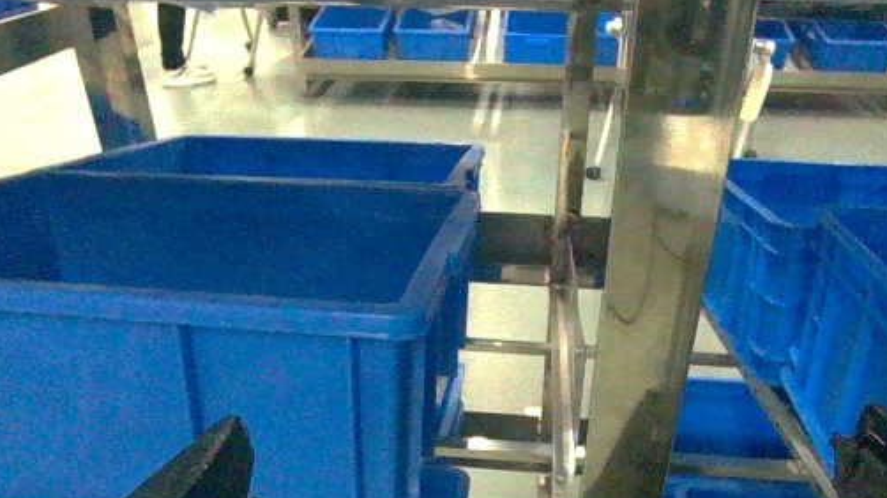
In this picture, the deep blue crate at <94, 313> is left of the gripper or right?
left
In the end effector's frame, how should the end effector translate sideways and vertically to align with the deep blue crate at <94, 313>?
22.9 cm to the left, then 14.7 cm down
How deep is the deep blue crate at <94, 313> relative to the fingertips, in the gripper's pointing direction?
approx. 26.0 cm
